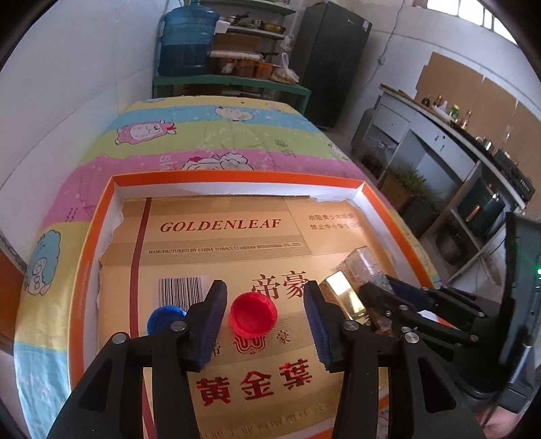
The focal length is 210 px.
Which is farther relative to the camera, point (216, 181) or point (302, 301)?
point (216, 181)

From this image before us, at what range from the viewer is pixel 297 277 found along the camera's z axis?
0.537ft

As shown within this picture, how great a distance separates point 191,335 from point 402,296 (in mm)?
167

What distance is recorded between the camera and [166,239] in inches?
6.30

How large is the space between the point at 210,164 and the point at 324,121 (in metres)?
2.211

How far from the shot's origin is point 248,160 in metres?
0.275

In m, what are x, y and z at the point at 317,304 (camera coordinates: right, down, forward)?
(0.024, 0.035, 0.094)

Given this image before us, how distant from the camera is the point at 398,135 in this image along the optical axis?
1.046 m

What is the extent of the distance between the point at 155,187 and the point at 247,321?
0.150 m

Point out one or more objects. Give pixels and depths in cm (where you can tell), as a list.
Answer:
- blue cap (164, 317): 10.8 cm
- counter (450, 145)
- red bottle cap (253, 316): 13.0 cm
- gold rectangular box (343, 297): 14.2 cm
- orange-rimmed tray (237, 178): 20.2 cm

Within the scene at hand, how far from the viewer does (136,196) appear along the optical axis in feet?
0.586

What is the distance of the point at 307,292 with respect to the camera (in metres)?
0.109

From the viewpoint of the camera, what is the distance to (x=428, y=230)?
3.133 feet

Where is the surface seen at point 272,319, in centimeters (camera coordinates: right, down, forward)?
(0.4, 5.7, 12.6)

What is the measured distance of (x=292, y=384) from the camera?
0.362ft

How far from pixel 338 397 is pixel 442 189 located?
1.433m

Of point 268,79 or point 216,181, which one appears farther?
point 268,79

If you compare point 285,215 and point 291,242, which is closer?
point 291,242
